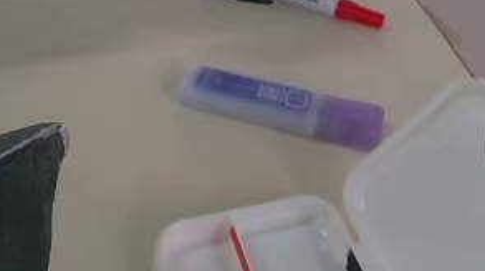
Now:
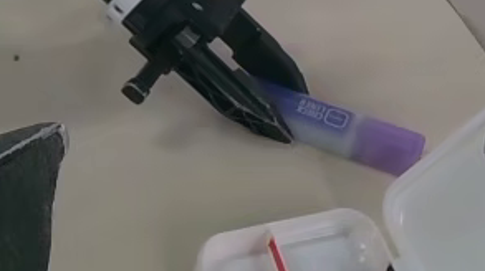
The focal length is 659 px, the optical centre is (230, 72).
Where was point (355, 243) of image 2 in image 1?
[316, 231]
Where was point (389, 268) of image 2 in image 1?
[350, 255]
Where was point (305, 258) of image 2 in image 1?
[266, 247]
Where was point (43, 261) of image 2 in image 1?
on the gripper
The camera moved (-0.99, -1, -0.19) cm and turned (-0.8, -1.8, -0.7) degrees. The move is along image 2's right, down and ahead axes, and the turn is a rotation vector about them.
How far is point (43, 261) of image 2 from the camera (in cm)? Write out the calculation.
In image 1: it moves with the camera, so can't triangulate
Depth: about 9.0 cm
